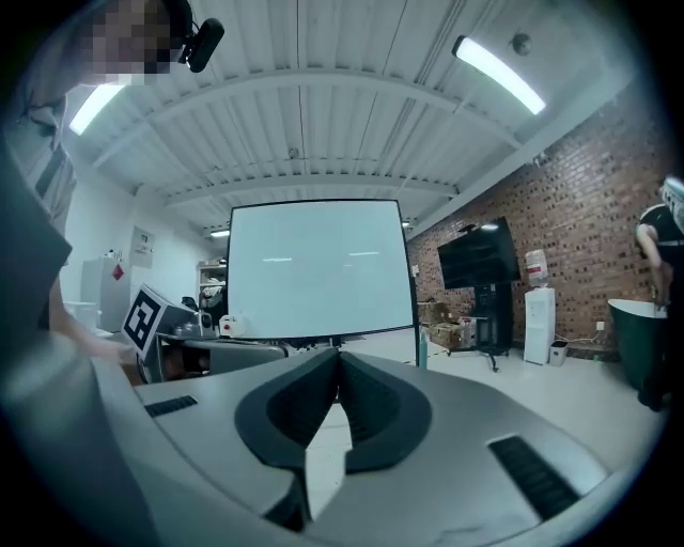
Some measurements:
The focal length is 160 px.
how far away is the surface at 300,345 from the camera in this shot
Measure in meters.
About 2.086 m
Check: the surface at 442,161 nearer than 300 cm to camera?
Yes
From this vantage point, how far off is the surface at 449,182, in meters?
About 2.306 m
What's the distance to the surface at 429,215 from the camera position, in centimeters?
About 328.6 cm
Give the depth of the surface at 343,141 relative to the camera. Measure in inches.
About 64.7 in
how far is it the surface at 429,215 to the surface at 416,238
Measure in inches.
About 28.9 in
